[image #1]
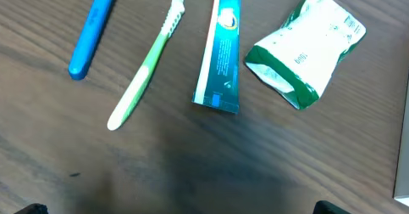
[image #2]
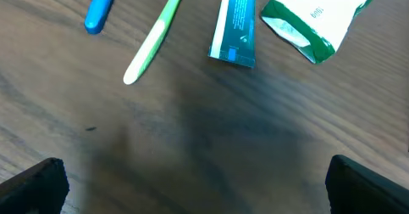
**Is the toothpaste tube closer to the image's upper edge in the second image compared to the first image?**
yes

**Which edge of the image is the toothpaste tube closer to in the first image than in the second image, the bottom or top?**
bottom

